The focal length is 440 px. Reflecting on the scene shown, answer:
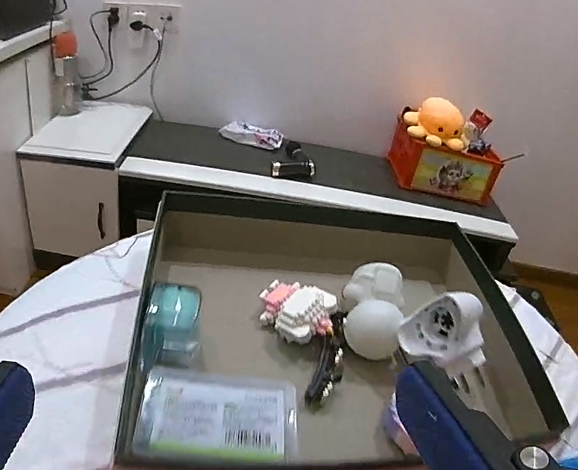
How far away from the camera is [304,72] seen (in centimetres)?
132.6

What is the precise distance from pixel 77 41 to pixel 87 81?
14.5 centimetres

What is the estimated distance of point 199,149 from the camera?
1.25 m

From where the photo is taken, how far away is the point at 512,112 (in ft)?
4.59

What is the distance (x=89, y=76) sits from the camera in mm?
1282

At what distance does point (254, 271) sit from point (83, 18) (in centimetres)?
123.6

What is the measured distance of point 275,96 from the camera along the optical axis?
4.483 feet

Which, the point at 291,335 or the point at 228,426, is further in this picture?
the point at 291,335

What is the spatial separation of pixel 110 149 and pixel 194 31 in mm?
464

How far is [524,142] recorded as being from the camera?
1463 millimetres

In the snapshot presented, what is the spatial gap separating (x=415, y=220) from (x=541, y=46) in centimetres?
132.9

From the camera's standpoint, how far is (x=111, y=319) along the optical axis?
302mm

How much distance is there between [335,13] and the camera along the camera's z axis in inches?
47.95

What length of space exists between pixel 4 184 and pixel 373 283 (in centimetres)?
106.7

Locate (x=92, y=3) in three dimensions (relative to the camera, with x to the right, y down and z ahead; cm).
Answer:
(-59.0, -74.4, 114.7)

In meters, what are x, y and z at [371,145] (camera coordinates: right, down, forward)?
(0.290, -0.303, 1.469)

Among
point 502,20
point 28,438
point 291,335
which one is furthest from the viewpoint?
point 502,20

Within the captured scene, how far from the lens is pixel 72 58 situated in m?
1.14

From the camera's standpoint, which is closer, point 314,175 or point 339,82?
point 314,175

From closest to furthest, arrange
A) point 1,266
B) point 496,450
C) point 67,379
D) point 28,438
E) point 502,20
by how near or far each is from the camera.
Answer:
point 496,450, point 28,438, point 67,379, point 1,266, point 502,20

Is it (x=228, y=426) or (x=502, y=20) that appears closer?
(x=228, y=426)

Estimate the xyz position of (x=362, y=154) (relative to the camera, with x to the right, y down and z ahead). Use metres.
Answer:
(0.253, -0.269, 1.451)

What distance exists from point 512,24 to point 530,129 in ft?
1.30
